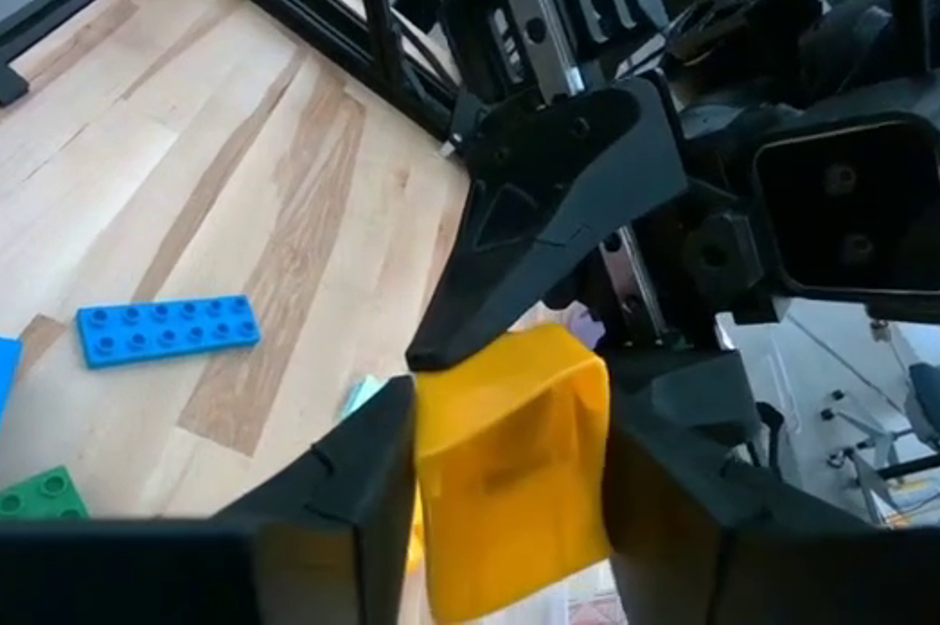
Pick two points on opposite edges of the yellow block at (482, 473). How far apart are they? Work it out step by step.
Physical size ≈ 2.8 cm
Edge pixels: (417, 473), (601, 473)
Size in the image = 601 - 417 = 184 px
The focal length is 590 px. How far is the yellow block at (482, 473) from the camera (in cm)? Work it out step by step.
Depth = focal length * physical size / size in the image = 590 * 2.8 / 184 = 9.0 cm
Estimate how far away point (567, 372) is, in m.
0.09
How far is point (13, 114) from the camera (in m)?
0.34
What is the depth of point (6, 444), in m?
0.27
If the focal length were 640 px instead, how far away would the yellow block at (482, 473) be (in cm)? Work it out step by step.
Depth = focal length * physical size / size in the image = 640 * 2.8 / 184 = 9.7 cm
